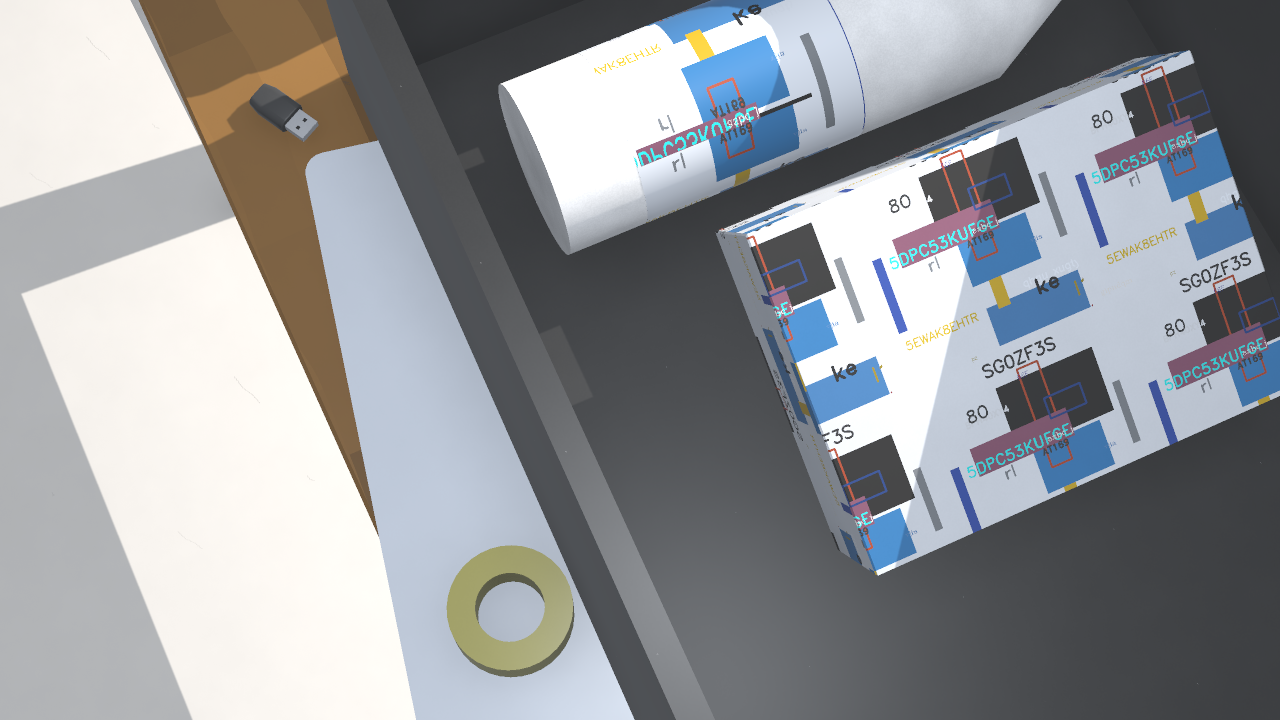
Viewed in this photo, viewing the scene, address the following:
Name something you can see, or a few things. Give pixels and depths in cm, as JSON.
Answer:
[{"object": "box", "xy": [1011, 309], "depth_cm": 83.0}]

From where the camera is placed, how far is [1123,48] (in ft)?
3.200

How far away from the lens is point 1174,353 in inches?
33.33

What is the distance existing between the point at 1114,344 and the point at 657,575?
0.235 metres

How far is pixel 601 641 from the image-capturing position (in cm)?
86.5

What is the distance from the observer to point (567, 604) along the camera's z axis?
2.829 feet

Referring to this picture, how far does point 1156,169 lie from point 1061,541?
0.181 m

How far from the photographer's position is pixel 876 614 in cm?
87.8

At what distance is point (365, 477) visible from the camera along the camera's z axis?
2.959 feet

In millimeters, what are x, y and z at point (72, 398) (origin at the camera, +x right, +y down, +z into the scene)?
(-476, 32, 1576)

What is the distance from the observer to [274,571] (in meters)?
1.529

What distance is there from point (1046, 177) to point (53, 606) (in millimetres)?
991

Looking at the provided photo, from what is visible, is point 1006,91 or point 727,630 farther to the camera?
point 1006,91

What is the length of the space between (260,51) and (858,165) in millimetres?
315

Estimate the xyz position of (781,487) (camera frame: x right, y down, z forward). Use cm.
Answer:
(6.8, 6.1, 89.8)

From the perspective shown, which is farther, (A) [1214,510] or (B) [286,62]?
(B) [286,62]

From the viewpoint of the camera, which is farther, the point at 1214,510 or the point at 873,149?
the point at 873,149

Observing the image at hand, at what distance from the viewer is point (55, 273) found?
5.291 ft
